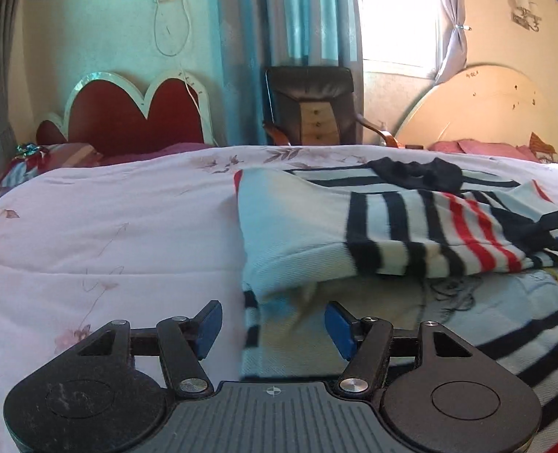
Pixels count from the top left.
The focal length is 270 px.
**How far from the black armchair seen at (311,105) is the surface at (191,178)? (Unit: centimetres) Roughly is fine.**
Approximately 104 cm.

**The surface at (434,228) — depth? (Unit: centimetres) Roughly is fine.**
Approximately 22 cm.

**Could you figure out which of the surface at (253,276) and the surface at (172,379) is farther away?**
The surface at (253,276).

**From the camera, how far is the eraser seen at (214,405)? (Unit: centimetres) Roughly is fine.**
Not found.

